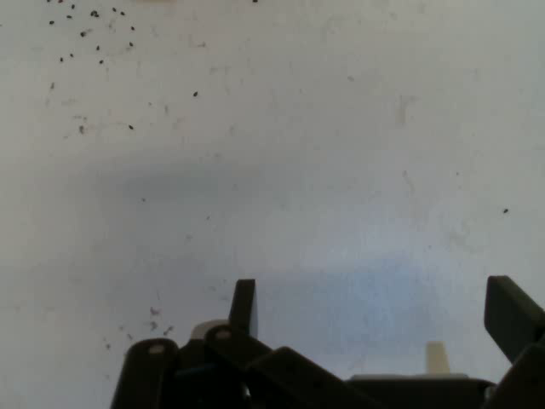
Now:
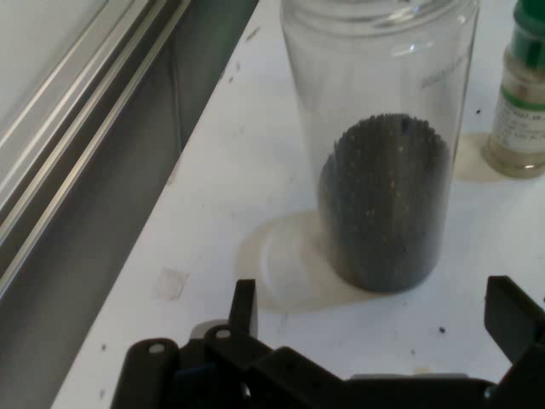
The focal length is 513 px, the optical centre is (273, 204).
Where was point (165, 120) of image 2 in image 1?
out of view
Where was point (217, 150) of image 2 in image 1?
out of view
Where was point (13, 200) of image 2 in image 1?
out of view
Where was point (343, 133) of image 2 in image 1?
out of view
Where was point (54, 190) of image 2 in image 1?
out of view
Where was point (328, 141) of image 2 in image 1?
out of view
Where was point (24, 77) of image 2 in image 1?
out of view
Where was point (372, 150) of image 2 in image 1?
out of view
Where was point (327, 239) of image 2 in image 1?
out of view
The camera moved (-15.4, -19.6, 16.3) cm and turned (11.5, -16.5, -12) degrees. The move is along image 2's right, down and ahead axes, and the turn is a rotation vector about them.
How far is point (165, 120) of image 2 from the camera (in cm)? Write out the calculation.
Same point in image 1: out of view, so can't triangulate
Depth by eye ≈ 69.9 cm
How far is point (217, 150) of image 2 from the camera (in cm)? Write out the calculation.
Same point in image 1: out of view, so can't triangulate
Depth by eye ≈ 37.5 cm
